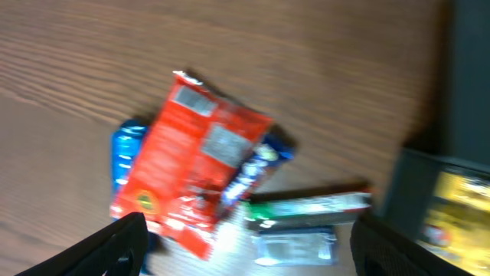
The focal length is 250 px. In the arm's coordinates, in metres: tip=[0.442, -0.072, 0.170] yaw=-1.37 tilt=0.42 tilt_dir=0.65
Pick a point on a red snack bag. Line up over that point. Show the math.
Red snack bag: pixel (207, 130)
Spot straight below the gripper: (275, 159)
Gap right in the image ~ -0.068 m
Gap up in the image ~ 0.029 m
Image right, in the arm's axes = (cos(yaw), sin(yaw)) = (cos(-1.37), sin(-1.37)) = (0.199, -0.980)
Image up, in the arm's axes = (-sin(yaw), cos(yaw)) = (0.980, 0.199)
Move = gap right * image right + gap up * image up = -0.068 * (0.199, -0.980) + 0.029 * (0.980, 0.199) = (0.015, 0.072) m
Goal = tip + move = (0.442, -0.072) + (0.015, 0.072) = (0.457, 0.000) m
Length of the move = sqrt(0.015**2 + 0.072**2) = 0.074 m
Lined up to begin with (within 0.02 m)? 0.074 >= 0.02, so no
